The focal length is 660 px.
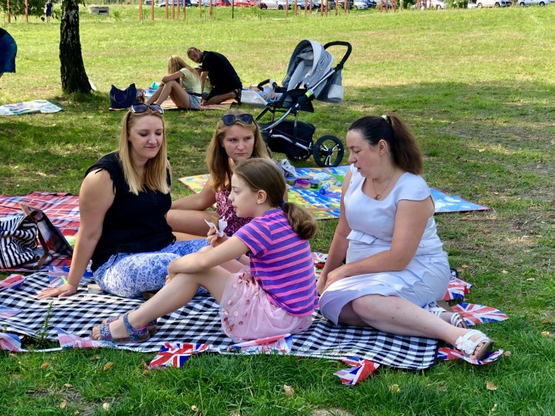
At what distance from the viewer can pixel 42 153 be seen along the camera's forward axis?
25.7 feet

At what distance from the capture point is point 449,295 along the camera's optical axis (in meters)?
4.12

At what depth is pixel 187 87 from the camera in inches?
450

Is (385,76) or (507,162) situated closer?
(507,162)

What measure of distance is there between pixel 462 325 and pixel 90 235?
2.19m

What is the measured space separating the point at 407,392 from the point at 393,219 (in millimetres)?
1093

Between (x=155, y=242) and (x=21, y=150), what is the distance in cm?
449

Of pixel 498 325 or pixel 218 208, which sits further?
pixel 218 208

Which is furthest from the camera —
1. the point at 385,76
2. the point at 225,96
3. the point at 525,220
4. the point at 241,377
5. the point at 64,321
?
the point at 385,76

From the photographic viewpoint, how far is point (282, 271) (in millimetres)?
3385

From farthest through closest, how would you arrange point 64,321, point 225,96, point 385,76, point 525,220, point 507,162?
point 385,76, point 225,96, point 507,162, point 525,220, point 64,321

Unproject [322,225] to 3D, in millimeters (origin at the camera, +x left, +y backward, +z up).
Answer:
(-387, -5727, -153)

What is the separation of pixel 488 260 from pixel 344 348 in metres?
1.95

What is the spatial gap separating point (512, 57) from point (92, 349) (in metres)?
17.1

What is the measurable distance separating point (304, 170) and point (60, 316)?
164 inches

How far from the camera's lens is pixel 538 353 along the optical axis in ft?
11.1

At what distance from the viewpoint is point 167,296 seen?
11.1 ft

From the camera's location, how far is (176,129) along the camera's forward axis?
9.50 meters

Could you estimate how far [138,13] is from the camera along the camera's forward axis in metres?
31.9

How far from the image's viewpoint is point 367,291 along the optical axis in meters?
3.55

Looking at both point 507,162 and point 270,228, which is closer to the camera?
point 270,228

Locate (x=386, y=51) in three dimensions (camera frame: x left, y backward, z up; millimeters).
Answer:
(-3321, -20094, 4758)

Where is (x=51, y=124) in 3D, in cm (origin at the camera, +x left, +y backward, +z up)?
(327, -955, 122)
